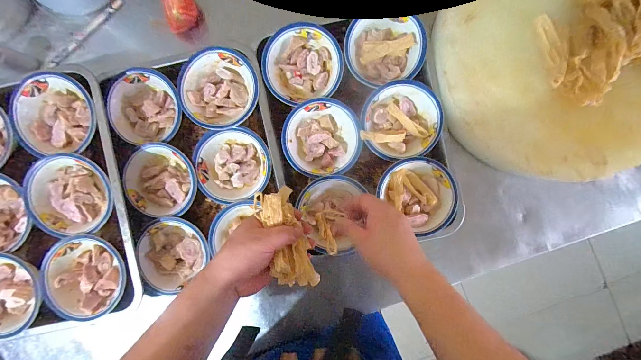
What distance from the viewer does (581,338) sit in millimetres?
1137

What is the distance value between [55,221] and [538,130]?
0.762 m

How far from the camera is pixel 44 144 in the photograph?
42.8cm

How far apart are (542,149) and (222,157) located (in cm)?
51.1

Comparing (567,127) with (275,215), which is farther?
(567,127)

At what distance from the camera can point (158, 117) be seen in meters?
0.457

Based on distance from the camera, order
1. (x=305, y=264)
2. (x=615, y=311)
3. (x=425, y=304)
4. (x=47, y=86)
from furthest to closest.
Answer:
1. (x=615, y=311)
2. (x=47, y=86)
3. (x=305, y=264)
4. (x=425, y=304)

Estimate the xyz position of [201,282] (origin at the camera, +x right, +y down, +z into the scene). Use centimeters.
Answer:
(-13.7, 11.8, 31.4)

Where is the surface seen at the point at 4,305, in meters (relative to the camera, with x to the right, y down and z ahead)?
(-0.485, 0.193, 0.420)

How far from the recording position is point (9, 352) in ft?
1.634

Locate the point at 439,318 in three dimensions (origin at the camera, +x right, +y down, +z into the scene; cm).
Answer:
(13.4, 15.6, 30.6)

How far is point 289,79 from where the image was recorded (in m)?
0.464

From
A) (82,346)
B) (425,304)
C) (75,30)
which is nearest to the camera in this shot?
(425,304)

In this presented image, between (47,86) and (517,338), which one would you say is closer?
(47,86)

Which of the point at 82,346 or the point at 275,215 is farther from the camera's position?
the point at 82,346

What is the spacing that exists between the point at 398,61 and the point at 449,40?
8.0 centimetres

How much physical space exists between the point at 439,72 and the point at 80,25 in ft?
1.966

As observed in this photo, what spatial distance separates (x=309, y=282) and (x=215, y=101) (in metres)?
0.324

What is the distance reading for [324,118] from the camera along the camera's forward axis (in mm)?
457

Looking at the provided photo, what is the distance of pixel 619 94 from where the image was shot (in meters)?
0.403

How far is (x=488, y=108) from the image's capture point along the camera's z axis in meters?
0.416

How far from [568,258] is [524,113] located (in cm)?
118.5

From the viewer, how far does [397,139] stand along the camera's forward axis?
44.9 cm
